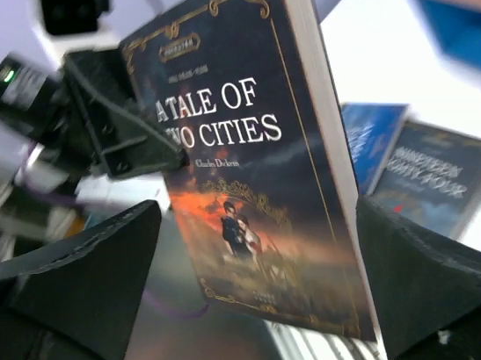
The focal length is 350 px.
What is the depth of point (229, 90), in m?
0.164
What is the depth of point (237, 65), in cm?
15.4
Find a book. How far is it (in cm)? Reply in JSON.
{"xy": [436, 174], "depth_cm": 41.9}
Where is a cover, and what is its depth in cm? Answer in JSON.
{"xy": [374, 124], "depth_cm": 50.7}
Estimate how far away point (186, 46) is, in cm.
16.8
